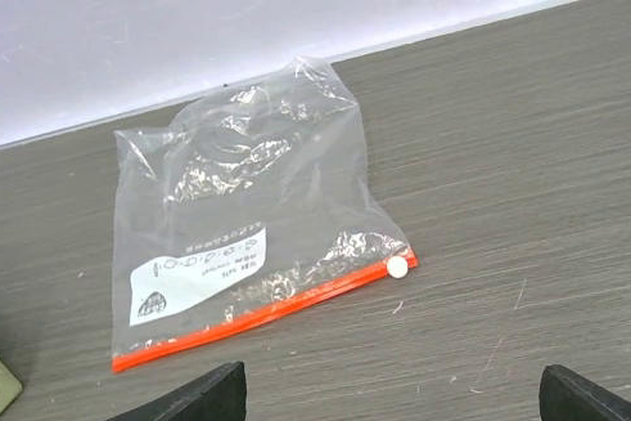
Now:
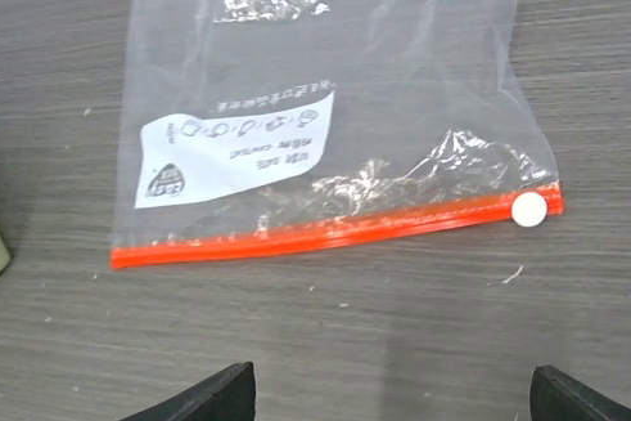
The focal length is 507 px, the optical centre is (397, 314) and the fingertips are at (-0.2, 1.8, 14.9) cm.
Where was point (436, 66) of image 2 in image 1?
[327, 203]
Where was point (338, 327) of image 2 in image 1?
[292, 367]
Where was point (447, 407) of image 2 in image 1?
[374, 396]
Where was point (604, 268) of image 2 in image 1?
[450, 290]
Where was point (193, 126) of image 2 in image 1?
[172, 262]
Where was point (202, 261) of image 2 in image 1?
[185, 350]
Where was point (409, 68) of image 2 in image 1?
[310, 207]
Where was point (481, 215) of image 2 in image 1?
[370, 276]
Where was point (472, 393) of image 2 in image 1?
[388, 382]
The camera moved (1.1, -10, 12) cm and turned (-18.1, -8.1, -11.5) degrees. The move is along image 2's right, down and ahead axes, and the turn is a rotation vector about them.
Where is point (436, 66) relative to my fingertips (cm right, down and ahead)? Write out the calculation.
Same point in image 1: (327, 203)
Lens distortion: small
Corrected for the turn = (327, 203) rotated by (18.1, 8.1, 11.5) degrees = (439, 12)
Disparity in y = 12 − 66 = -54 px
Pixels from centre = 12 − 314 = -302 px
Depth = (focal length × move down − pixels from centre × move ahead) ÷ disparity = (507 × (-10) − (-302) × 12) ÷ (-54) = (-5070 − (-3624)) ÷ (-54) = -1446 ÷ (-54) = 26.8 cm
Right of the camera ≈ 2.0 cm
Down from the camera ≈ -13.3 cm
Offset = (right, down, depth) − fingertips = (2.0, -13.3, 26.8) − (-0.2, 1.8, 14.9) = (2.2, -15.1, 11.9) cm
Between the fingers? no
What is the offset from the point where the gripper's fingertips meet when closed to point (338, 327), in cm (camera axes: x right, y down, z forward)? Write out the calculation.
Same point in image 1: (292, 367)
Lens distortion: small
Corrected for the turn = (292, 367) rotated by (18.1, 8.1, 11.5) degrees = (371, 191)
Disparity in y = 191 − 327 = -136 px
Pixels from centre = 191 − 314 = -123 px
Depth = (focal length × move down − pixels from centre × move ahead) ÷ disparity = (507 × (-10) − (-123) × 12) ÷ (-136) = (-5070 − (-1476)) ÷ (-136) = -3594 ÷ (-136) = 26.4 cm
Right of the camera = (x − centre x) × depth ÷ focal length = (338 − 397) × 26.4 ÷ 507 = -3.1 cm
Down from the camera = (y − centre y) × depth ÷ focal length = (327 − 314) × 26.4 ÷ 507 = 0.7 cm
Offset = (right, down, depth) − fingertips = (-3.1, 0.7, 26.4) − (-0.2, 1.8, 14.9) = (-2.9, -1.1, 11.5) cm
Between the fingers? no
